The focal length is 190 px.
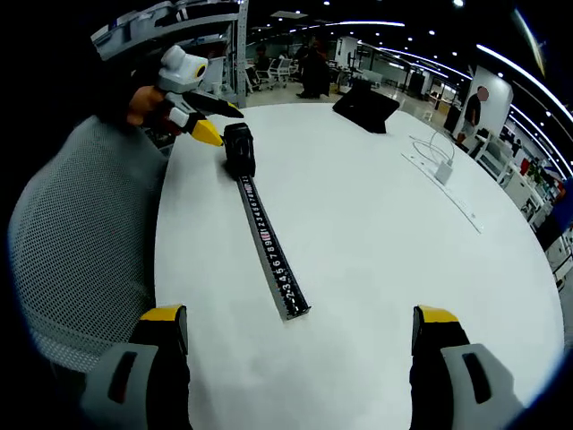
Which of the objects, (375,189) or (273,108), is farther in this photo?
(273,108)

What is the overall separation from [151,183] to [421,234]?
509 millimetres

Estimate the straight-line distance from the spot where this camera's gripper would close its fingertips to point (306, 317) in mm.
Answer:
72

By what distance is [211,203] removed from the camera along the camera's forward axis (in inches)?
10.98

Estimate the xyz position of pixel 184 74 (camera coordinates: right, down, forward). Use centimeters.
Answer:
(-16.8, -22.4, 19.2)

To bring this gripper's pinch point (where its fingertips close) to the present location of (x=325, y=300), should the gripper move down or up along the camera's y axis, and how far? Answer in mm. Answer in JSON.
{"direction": "down", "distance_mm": 28}

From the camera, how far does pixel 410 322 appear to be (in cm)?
17.7

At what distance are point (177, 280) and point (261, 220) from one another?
0.136m

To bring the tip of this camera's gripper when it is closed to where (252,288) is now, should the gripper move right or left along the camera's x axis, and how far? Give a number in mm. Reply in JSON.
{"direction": "left", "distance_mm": 50}

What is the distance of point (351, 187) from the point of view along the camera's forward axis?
327 mm

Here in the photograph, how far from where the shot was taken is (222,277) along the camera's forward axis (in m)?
0.204

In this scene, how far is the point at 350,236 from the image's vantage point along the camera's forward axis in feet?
0.841

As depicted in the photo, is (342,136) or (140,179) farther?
(342,136)

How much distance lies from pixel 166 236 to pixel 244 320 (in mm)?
169

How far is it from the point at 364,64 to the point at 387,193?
641.9 centimetres

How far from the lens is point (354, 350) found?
0.159 meters

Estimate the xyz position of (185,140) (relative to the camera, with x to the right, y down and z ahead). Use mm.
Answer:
(-297, -219, 428)

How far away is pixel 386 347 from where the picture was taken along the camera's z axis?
0.160 metres

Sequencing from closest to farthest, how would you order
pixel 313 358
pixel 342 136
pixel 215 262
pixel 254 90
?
1. pixel 313 358
2. pixel 215 262
3. pixel 342 136
4. pixel 254 90

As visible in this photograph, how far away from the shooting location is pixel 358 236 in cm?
25.7

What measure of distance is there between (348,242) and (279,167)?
19.0cm

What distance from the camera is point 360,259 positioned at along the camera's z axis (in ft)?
0.767

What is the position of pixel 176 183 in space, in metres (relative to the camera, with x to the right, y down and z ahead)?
(-0.224, -0.070, 0.310)

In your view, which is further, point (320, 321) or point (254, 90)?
point (254, 90)

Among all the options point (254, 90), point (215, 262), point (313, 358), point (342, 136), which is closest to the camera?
point (313, 358)

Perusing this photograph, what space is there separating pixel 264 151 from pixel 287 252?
24.6 cm

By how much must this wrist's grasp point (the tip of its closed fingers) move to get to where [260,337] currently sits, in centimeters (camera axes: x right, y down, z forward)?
(-3.8, 5.8, 4.0)
